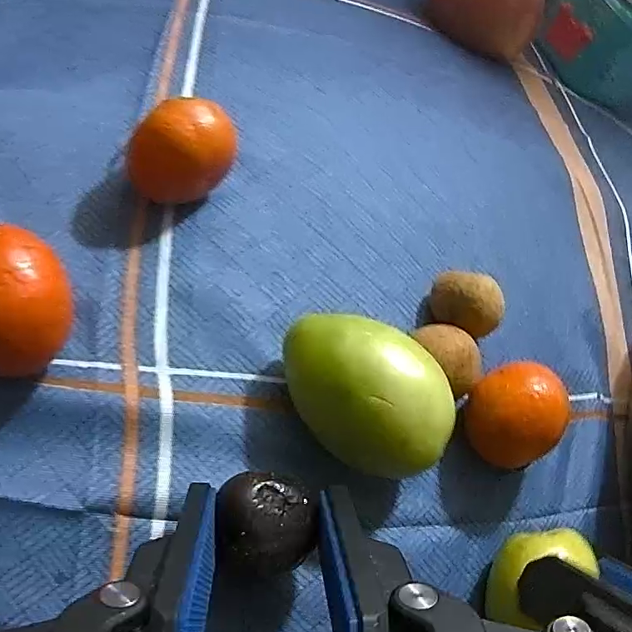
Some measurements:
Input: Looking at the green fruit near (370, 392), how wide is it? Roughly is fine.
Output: 49 mm
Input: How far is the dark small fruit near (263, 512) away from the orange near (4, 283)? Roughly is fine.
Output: 81 mm
